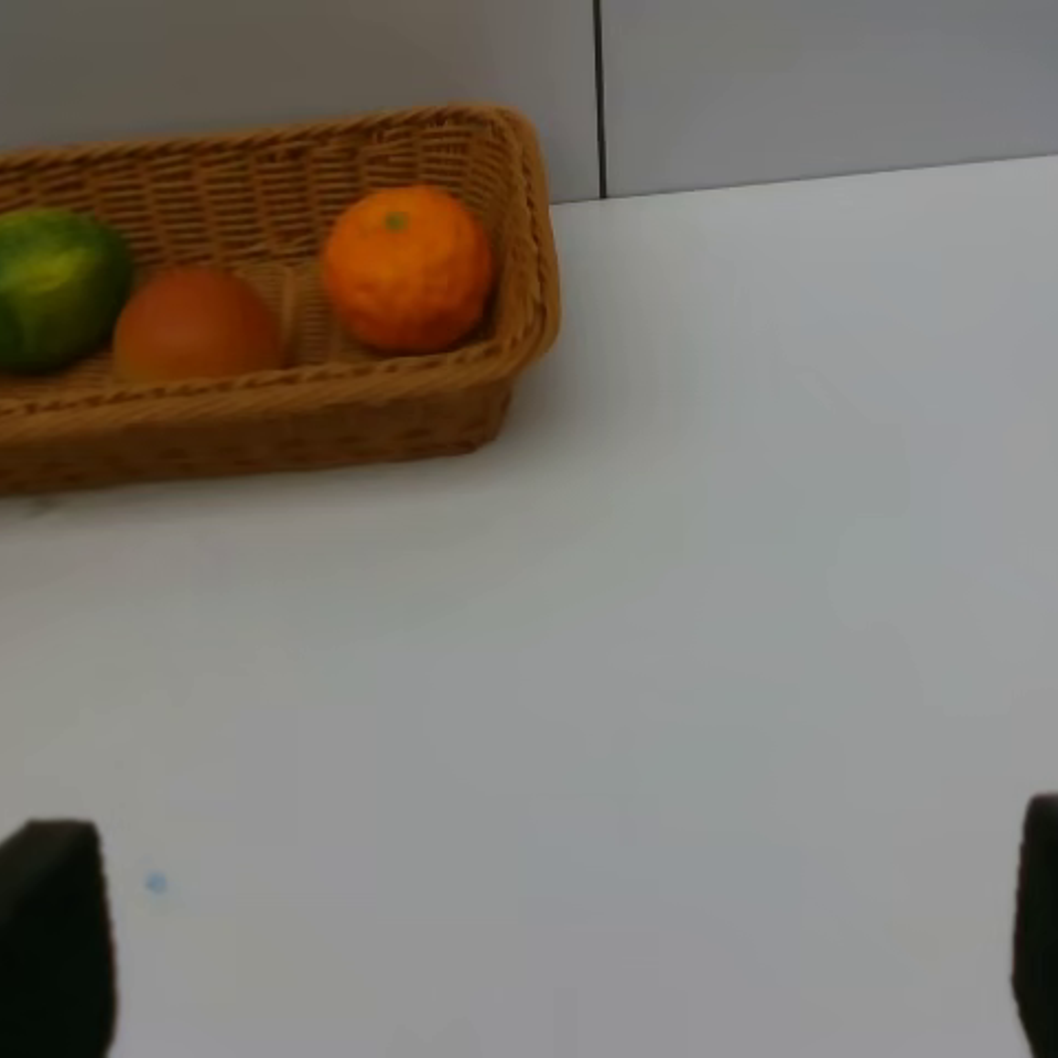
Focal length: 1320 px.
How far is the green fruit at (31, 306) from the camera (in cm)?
57.5
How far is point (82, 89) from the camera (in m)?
0.639
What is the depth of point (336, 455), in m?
0.562
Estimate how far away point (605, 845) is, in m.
0.433
